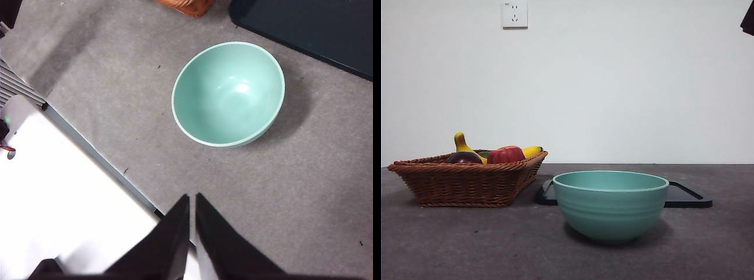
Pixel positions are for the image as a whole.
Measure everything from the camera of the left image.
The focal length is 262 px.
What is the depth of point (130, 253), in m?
0.075
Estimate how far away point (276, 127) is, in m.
0.301
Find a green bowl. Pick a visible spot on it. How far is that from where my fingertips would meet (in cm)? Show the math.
Where the fingertips would meet: at (193, 202), depth ≈ 12.3 cm
Green bowl: at (228, 94), depth ≈ 33.2 cm
Forward = object depth - fingertip depth = 33.2 - 12.3 = 20.9 cm
Right of the fingertips ≈ 4.7 cm
Down from the fingertips ≈ -8.7 cm
Total distance = √(forward² + right² + down²) = √(20.9² + 4.7² + (-8.7)²) = 23.1 cm
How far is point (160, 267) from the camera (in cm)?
6.9
